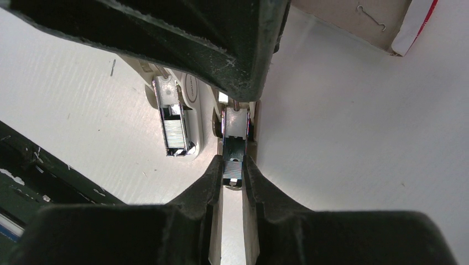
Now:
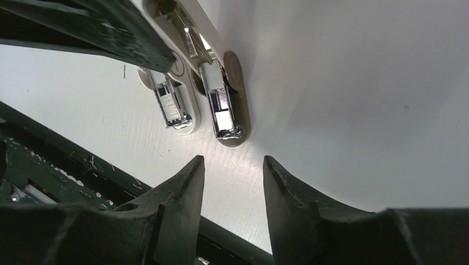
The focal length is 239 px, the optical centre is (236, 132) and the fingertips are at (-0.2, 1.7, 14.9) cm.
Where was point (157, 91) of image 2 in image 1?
[162, 111]
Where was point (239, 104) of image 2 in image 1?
[252, 151]
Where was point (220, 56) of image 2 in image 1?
[253, 107]
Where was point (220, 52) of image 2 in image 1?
[254, 103]
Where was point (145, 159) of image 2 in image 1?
[122, 172]
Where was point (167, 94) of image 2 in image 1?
[175, 119]
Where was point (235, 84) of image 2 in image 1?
[255, 135]
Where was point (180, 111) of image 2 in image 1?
[187, 140]
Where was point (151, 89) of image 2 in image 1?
[155, 107]
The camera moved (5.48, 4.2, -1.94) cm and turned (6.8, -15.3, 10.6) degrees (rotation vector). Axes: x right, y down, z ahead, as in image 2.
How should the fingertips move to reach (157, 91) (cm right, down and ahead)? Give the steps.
In image 1: (162, 111)
Lens distortion: small
With the camera's turn undone = (162, 111) rotated by (-6.8, 15.3, -10.6) degrees = (228, 147)
Parallax in x = 228 − 157 = 71 px
Pixels from centre = 228 − 236 = -8 px
Depth = (focal length × move right − pixels from centre × move ahead) / parallax = (239 × 5.48 − (-8) × (-1.94)) / 71 = (1309.72 − 15.52) / 71 = 1294.2 / 71 = 18.2 cm
Right of the camera = (x − centre x) × depth / focal length = (157 − 236) × 18.2 / 239 = -6.0 cm
Down from the camera = (y − centre y) × depth / focal length = (91 − 132) × 18.2 / 239 = -3.1 cm
From the fingertips = (right, down, depth) − fingertips = (-6.0, -3.1, 18.2) − (-0.2, 1.7, 14.9) = (-5.8, -4.8, 3.3) cm
Between the fingers? no
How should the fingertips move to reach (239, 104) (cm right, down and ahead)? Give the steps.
In image 1: (252, 151)
Lens distortion: small
With the camera's turn undone = (252, 151) rotated by (-6.8, 15.3, -10.6) degrees = (326, 172)
Parallax in x = 326 − 239 = 87 px
Pixels from centre = 326 − 236 = 90 px
Depth = (focal length × move right − pixels from centre × move ahead) / parallax = (239 × 5.48 − 90 × (-1.94)) / 87 = (1309.72 − (-174.6)) / 87 = 1484.32 / 87 = 17.1 cm
Right of the camera = (x − centre x) × depth / focal length = (239 − 236) × 17.1 / 239 = 0.2 cm
Down from the camera = (y − centre y) × depth / focal length = (104 − 132) × 17.1 / 239 = -2.0 cm
From the fingertips = (right, down, depth) − fingertips = (0.2, -2.0, 17.1) − (-0.2, 1.7, 14.9) = (0.4, -3.7, 2.2) cm
Between the fingers? no
